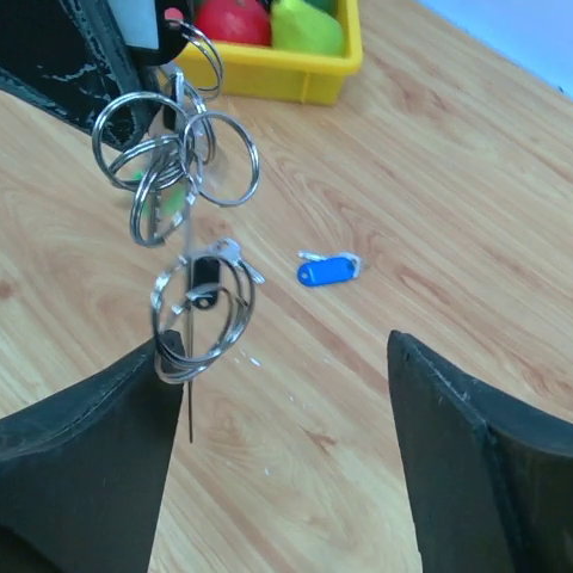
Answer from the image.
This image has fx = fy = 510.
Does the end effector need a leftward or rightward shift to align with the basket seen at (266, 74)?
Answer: Left.
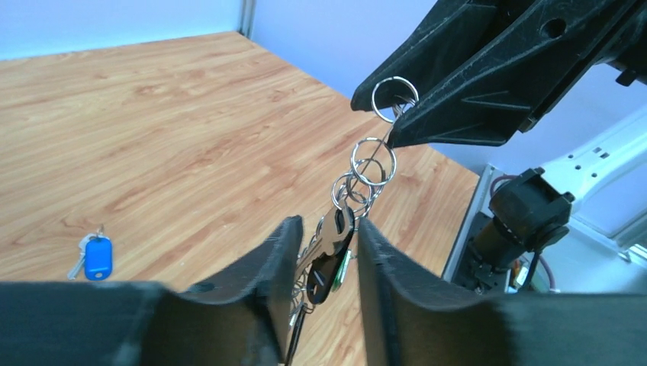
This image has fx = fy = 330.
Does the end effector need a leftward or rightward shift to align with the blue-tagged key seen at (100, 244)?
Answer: Left.
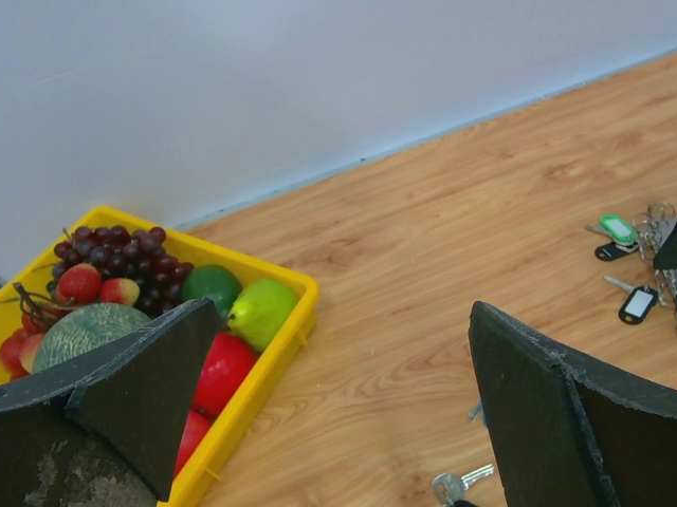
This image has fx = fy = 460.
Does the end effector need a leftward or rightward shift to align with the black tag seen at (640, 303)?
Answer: Right.
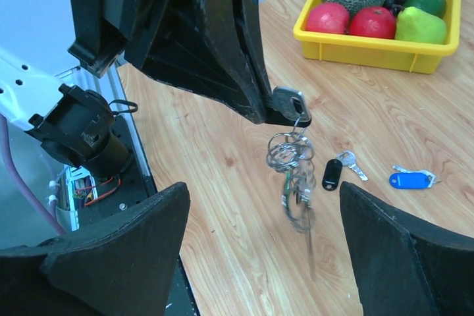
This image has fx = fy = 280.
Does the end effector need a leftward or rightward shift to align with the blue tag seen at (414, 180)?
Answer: Right.
